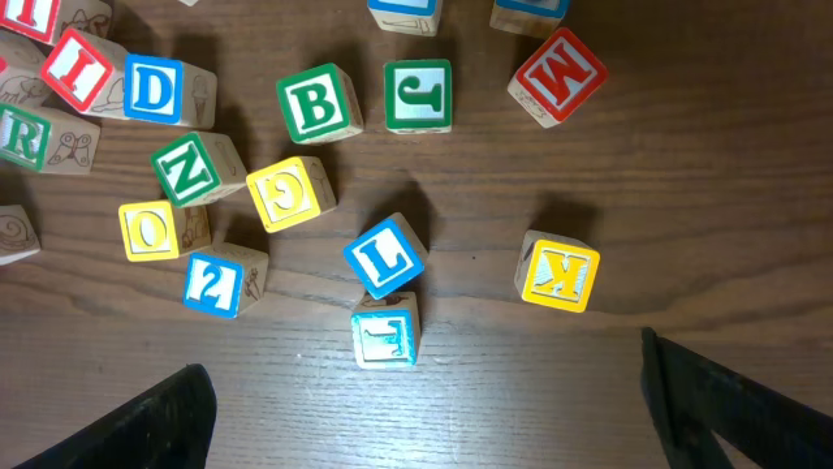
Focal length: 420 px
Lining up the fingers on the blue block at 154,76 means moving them 12.4 centimeters left and 5.6 centimeters up.
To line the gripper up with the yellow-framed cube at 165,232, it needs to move 12.5 centimeters left.
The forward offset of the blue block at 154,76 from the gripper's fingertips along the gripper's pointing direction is 14.1 centimeters.
